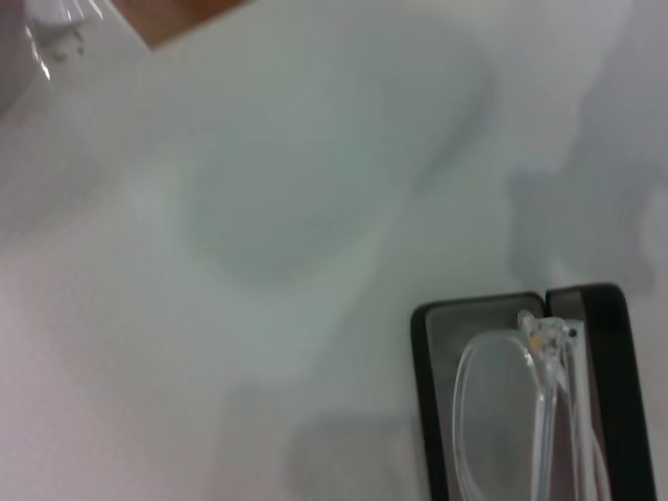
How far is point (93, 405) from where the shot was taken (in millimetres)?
257

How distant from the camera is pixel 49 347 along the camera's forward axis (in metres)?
0.26

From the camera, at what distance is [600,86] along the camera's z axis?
364 mm

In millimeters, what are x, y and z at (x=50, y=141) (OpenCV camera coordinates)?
(-121, -46, 266)

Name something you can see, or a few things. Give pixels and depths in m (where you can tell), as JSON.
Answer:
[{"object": "glasses", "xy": [501, 419]}, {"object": "case", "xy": [423, 397], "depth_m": 0.295}]

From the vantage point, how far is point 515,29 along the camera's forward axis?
0.35 meters

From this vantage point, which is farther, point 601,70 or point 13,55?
point 601,70

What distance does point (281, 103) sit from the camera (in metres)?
0.30

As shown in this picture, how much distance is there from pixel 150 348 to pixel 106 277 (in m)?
0.04

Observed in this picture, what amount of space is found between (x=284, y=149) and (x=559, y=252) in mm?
156

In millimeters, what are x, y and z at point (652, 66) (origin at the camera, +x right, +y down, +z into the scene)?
(185, -111, 379)

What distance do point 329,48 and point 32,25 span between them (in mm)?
132

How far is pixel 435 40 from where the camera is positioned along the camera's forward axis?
1.098ft

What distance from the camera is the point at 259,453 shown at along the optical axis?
273mm

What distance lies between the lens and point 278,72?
304mm

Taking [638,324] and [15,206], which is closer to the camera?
[15,206]

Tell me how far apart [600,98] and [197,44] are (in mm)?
225

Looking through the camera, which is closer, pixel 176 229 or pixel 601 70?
pixel 176 229
